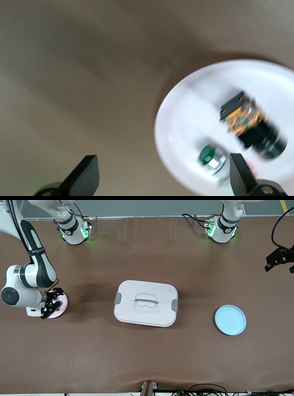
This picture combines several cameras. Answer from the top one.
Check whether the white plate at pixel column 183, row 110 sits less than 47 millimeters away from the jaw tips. No.
